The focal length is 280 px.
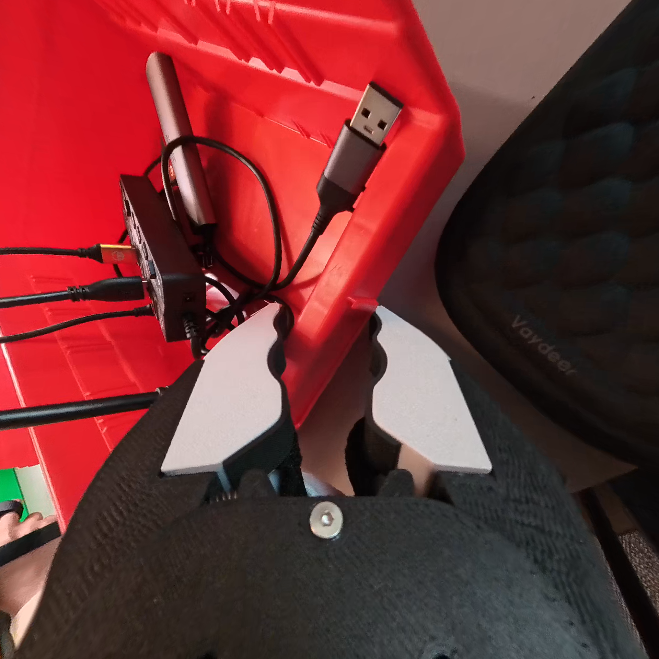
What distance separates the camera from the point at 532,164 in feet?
0.313

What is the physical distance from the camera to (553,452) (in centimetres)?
10.9

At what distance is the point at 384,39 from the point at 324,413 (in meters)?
0.159

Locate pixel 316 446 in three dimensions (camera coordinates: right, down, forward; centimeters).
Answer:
(-0.8, 7.3, 17.3)

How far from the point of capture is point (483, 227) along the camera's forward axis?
0.341ft

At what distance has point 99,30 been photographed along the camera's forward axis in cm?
19.7

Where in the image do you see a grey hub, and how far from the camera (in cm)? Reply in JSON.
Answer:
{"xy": [181, 160], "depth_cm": 19.0}

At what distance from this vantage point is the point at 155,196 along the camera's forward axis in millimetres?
202

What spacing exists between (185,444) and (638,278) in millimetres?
135

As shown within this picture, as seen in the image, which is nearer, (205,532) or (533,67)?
(205,532)

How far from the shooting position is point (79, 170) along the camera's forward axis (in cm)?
23.5

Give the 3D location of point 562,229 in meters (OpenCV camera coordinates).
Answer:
(0.077, -0.033, 0.092)

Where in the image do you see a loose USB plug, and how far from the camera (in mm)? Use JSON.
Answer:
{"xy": [360, 142], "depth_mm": 91}

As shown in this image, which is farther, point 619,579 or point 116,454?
point 619,579

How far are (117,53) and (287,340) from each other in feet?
0.892

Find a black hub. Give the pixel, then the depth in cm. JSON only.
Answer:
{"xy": [160, 256], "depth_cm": 15.2}

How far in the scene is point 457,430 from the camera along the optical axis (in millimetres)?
69

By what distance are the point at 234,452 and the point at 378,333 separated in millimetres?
63

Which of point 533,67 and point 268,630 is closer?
point 268,630

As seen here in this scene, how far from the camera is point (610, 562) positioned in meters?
0.431
